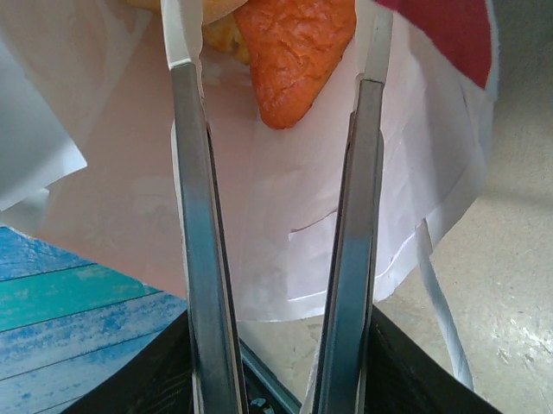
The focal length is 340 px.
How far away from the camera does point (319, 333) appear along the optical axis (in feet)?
1.066

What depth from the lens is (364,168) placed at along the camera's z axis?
0.085 metres

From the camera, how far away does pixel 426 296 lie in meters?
0.220

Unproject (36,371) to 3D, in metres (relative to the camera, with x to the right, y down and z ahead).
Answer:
(-0.390, 0.271, 0.545)

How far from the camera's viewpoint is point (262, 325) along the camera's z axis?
42.4 centimetres

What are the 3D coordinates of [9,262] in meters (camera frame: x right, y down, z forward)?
(-0.397, 0.086, 0.497)

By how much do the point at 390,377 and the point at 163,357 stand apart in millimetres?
44

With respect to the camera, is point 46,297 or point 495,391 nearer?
point 495,391

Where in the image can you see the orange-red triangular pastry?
(294, 59)

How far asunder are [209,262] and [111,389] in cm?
3.1

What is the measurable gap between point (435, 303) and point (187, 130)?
0.196 m

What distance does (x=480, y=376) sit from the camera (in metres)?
0.196

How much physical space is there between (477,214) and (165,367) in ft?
0.599

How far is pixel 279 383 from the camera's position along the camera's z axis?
409mm

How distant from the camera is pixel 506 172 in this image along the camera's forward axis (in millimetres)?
172

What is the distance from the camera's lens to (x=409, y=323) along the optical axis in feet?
0.768

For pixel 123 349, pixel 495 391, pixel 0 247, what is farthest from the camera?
pixel 123 349

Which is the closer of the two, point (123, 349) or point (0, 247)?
point (0, 247)
